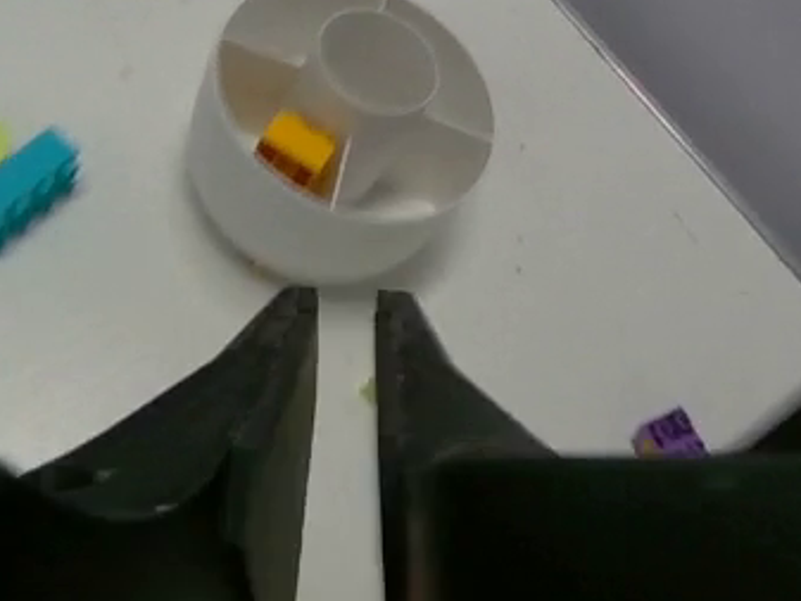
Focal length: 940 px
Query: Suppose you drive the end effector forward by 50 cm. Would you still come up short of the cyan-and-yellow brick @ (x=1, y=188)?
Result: no
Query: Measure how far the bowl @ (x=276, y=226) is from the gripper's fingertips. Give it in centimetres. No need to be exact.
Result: 30 cm away.
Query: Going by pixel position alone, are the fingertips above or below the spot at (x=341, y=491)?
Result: In the image, the fingertips are above the spot at (x=341, y=491).
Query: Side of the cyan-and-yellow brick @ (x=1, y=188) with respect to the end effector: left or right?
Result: It's left for the cyan-and-yellow brick @ (x=1, y=188).
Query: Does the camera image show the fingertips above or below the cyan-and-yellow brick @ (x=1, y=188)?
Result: In the camera image, the fingertips are below the cyan-and-yellow brick @ (x=1, y=188).
